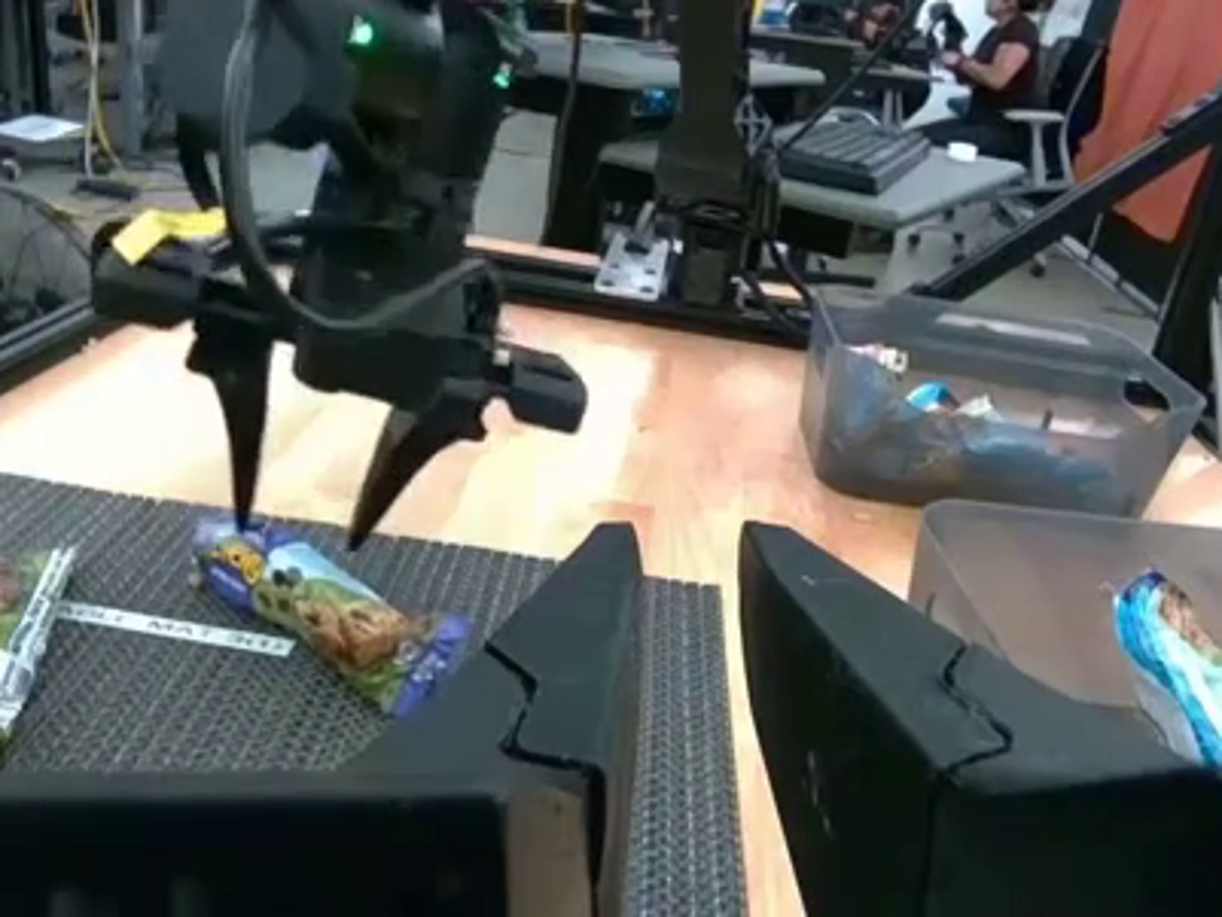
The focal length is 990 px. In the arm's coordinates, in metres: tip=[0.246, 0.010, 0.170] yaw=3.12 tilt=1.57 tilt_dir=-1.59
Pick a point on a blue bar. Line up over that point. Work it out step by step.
Blue bar: pixel (324, 604)
Where the gripper would land: below the picture
Error right in the picture ≈ -0.087 m
Error up in the picture ≈ 0.206 m
Picture right, in the arm's axes = (cos(yaw), sin(yaw)) = (cos(3.12), sin(3.12)) = (-1.000, 0.022)
Picture up, in the arm's axes = (-sin(yaw), cos(yaw)) = (-0.022, -1.000)
Move = error right * picture right + error up * picture up = -0.087 * (-1.000, 0.022) + 0.206 * (-0.022, -1.000) = (0.082, -0.208) m
Goal = tip + move = (0.246, 0.010) + (0.082, -0.208) = (0.328, -0.198) m
Distance to move = sqrt(0.082^2 + (-0.208)^2) = 0.224 m
Lined up before moving (within 0.02 m)? 0.224 >= 0.02, so no
